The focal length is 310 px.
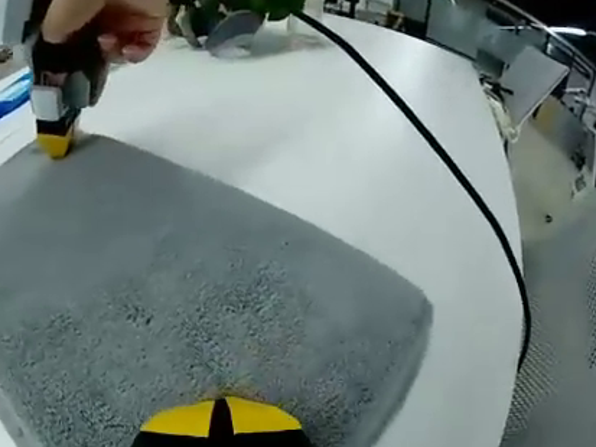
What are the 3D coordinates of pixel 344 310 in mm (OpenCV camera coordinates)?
(21, 38, 132)

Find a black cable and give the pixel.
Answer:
(466, 183)

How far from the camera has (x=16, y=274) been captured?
0.114 m

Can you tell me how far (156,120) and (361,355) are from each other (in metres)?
0.284

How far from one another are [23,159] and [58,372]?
0.230 metres

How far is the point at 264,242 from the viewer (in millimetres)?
150

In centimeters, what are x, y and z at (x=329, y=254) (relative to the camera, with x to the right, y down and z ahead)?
(1.6, 1.5, 15.1)

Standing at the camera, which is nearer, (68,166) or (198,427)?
(198,427)

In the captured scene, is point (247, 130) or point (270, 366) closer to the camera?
point (270, 366)

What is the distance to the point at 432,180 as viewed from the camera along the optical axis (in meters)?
0.266

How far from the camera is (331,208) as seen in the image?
0.212 metres

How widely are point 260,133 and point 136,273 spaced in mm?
185

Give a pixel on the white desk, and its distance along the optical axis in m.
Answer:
(360, 156), 0.270 m

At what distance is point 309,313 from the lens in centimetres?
12.8

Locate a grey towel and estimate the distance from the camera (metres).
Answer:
(172, 293), 0.124 metres

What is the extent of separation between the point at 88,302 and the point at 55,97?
14.0 cm

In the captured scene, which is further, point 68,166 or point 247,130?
point 247,130

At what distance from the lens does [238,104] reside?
0.318 metres

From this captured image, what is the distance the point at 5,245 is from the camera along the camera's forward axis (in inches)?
4.98

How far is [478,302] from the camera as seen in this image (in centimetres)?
17.7
